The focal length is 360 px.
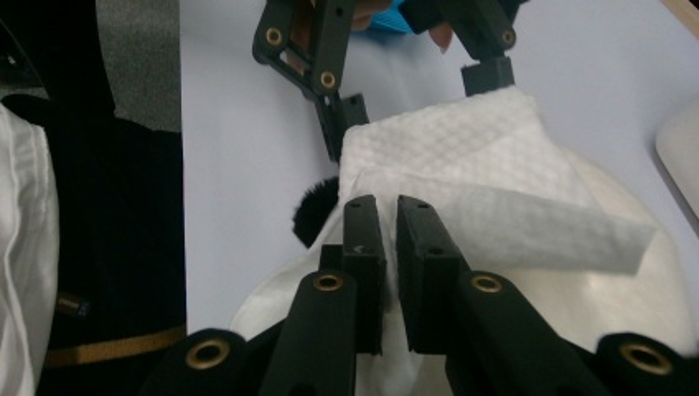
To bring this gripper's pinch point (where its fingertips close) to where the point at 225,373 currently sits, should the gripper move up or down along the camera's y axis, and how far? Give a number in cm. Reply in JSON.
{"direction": "down", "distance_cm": 1.8}

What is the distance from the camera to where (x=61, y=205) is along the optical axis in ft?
0.851

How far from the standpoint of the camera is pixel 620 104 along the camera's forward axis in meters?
0.308

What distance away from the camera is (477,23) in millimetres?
155

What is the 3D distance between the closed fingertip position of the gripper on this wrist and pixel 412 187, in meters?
0.018

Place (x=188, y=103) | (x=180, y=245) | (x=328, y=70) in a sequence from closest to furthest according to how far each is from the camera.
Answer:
(x=328, y=70), (x=188, y=103), (x=180, y=245)

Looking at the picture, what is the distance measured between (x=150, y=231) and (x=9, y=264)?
0.278 feet

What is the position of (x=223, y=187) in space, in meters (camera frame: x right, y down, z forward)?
(-0.078, -0.007, 0.222)

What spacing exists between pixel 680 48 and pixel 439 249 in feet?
1.487

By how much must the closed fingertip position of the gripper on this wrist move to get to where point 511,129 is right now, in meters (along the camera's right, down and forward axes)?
(0.052, -0.032, 0.020)

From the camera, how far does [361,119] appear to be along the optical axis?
5.98 inches

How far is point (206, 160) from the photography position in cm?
22.9

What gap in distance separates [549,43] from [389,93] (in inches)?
7.11

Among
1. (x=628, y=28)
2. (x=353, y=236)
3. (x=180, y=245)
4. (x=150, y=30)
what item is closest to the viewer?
(x=353, y=236)

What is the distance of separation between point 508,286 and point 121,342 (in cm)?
28.1

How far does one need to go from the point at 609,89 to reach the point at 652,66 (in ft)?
0.230

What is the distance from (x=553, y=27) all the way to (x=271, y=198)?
1.073ft

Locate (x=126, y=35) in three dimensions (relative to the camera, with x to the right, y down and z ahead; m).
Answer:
(-0.740, -0.538, 1.175)

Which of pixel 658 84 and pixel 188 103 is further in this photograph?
pixel 658 84

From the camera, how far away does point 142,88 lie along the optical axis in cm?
108.6

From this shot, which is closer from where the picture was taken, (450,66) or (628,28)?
(450,66)

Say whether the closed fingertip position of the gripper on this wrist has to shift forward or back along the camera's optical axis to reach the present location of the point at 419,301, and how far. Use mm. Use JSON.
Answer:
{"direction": "back", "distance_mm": 38}

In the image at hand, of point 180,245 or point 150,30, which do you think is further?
point 150,30

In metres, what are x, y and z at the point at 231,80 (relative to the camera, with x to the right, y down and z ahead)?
(-0.087, -0.087, 0.264)

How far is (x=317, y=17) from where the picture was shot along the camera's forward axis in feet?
0.435

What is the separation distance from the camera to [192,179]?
0.222 meters

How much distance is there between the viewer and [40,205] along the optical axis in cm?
23.8
